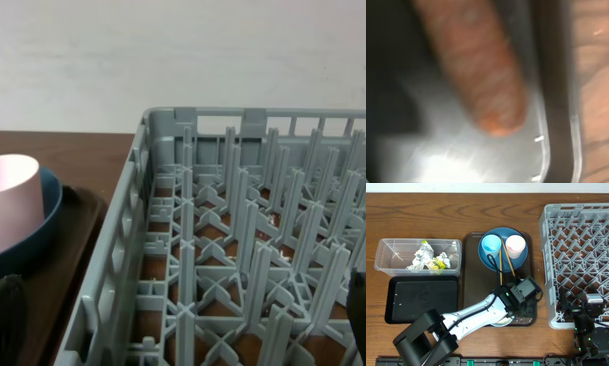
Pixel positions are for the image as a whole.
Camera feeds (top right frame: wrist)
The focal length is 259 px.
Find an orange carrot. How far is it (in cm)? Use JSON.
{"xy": [474, 53], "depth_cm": 9.0}
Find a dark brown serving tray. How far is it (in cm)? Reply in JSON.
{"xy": [556, 157], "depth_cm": 14.5}
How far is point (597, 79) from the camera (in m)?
0.149
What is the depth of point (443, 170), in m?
0.125
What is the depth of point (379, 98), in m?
0.105
